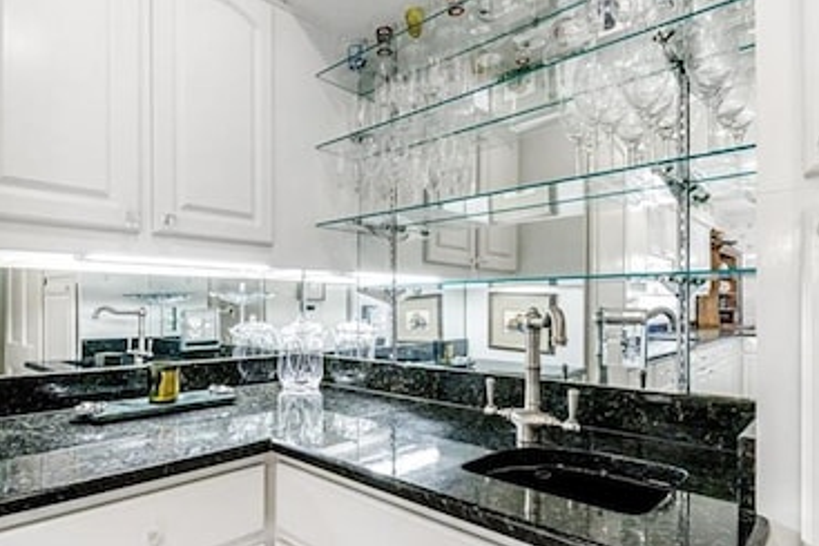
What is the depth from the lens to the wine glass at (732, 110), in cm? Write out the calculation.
Edge pixels: (741, 79), (741, 141)
Physical size parallel to the image plane ~ 12.9 cm
Size in pixels = 141 - 79 = 62 px
Focal length ~ 540 px
Distance from the camera = focal length * physical size / size in pixels = 540 * 12.9 / 62 = 112.4 cm
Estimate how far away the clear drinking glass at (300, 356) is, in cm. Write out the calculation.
Edge pixels: (302, 319), (298, 393)
Physical size parallel to the image plane ~ 25.9 cm
Size in pixels = sqrt((302 - 298)**2 + (393 - 319)**2) = 74 px
Distance from the camera = focal length * physical size / size in pixels = 540 * 25.9 / 74 = 189.0 cm
